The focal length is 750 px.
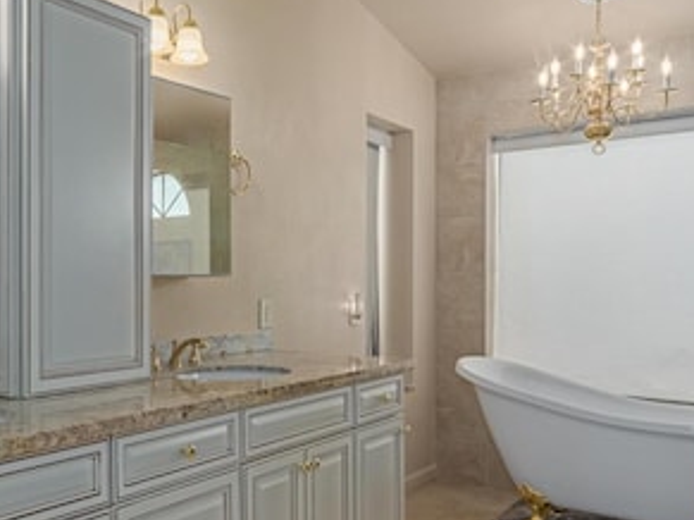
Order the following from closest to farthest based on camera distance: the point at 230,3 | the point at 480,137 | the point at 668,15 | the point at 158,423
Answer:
the point at 158,423, the point at 230,3, the point at 668,15, the point at 480,137

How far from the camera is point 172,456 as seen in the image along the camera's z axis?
173cm

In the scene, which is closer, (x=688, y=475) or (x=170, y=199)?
(x=170, y=199)

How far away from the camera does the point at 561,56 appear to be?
4.29 meters

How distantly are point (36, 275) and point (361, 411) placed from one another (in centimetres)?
121

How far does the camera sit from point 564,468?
3627 millimetres

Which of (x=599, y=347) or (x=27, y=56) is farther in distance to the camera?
(x=599, y=347)

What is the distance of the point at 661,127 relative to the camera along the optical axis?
13.9ft

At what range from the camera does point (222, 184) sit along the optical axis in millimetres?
2835

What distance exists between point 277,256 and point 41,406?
173 centimetres

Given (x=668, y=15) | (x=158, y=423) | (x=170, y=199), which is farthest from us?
(x=668, y=15)

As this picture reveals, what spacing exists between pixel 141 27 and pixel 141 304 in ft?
2.69

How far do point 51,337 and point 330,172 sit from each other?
2092mm

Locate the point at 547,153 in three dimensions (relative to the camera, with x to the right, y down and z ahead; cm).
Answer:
(107, -59, 456)

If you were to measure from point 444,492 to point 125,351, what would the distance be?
9.23 ft

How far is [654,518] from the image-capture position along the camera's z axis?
3513mm

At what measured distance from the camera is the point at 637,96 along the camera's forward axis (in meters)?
3.95

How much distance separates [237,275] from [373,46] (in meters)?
1.66

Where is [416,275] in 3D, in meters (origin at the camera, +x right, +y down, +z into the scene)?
(0.36, 0.09, 4.49)

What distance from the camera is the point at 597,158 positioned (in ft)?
14.5

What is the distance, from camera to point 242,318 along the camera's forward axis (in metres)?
3.06

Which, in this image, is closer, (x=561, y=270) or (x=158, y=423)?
(x=158, y=423)

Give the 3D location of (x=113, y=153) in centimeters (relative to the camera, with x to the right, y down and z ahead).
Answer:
(-66, -30, 204)
